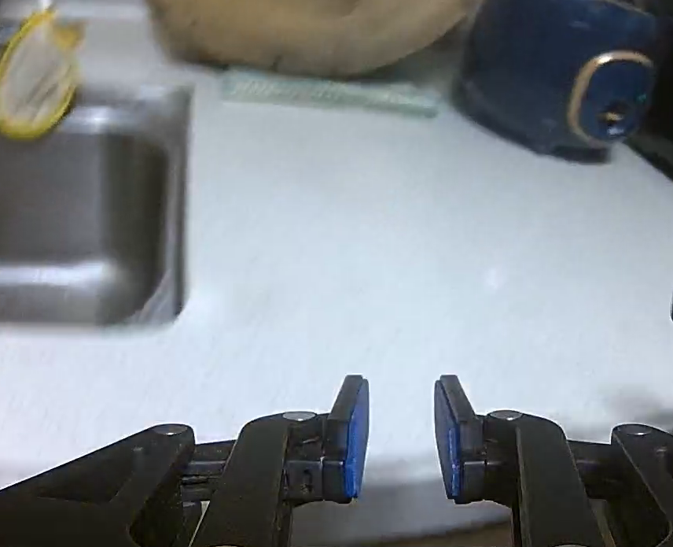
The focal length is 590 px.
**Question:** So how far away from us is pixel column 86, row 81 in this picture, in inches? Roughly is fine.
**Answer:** 23 in

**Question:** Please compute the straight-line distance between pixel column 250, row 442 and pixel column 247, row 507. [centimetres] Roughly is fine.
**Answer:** 2 cm

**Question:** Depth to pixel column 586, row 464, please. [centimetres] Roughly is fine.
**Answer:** 9 cm

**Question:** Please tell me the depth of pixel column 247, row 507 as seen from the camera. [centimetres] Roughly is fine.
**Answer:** 7 cm

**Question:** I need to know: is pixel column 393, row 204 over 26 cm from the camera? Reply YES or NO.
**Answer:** YES

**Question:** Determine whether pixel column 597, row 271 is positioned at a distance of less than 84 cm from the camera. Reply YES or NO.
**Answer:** YES

